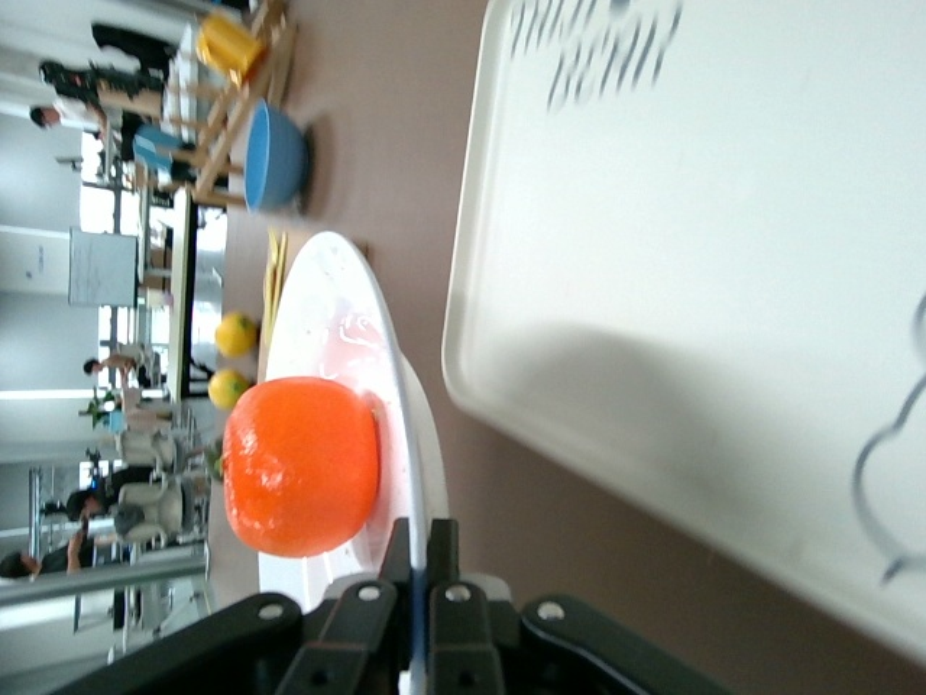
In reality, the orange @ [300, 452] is 54 mm wide.
